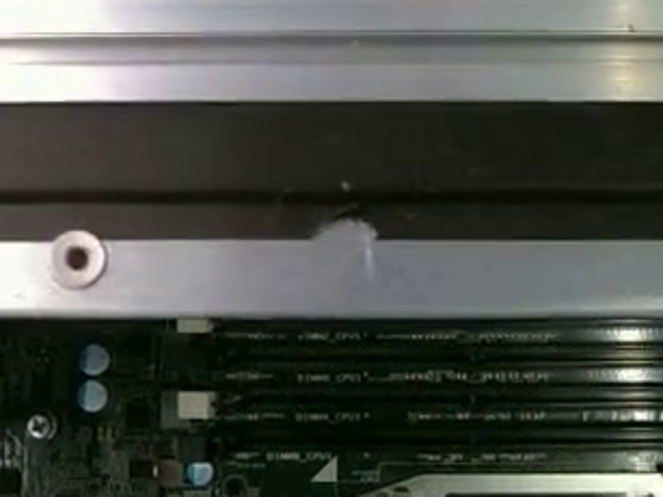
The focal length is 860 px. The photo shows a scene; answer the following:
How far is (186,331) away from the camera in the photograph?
204mm

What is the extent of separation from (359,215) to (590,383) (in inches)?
6.49

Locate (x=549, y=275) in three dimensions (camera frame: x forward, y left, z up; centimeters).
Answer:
(7.4, -1.9, -0.2)

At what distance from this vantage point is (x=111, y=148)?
7.2 centimetres

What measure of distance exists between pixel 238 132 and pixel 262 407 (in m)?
0.153

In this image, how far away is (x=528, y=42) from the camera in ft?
0.815

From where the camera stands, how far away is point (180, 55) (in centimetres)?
24.6

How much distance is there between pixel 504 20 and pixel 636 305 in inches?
7.48

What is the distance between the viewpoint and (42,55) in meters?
0.245

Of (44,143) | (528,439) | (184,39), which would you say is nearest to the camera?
(44,143)

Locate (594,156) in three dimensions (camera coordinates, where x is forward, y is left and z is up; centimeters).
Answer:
(7.3, -2.2, 0.8)

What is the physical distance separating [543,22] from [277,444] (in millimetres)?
141

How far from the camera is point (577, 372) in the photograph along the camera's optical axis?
8.69 inches

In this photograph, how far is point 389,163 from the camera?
7.2 cm

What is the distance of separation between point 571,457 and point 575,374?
0.068 ft

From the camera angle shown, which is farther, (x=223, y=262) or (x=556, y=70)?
(x=556, y=70)

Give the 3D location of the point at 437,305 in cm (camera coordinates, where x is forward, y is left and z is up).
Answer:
(7.3, -0.9, -0.5)

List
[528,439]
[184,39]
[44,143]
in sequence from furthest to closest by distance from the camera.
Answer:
[184,39] → [528,439] → [44,143]

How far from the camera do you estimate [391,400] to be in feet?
0.720

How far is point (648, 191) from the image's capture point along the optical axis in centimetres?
7.3

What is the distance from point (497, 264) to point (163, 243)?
29 millimetres

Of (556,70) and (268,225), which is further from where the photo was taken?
(556,70)

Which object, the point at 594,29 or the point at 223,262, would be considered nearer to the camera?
the point at 223,262
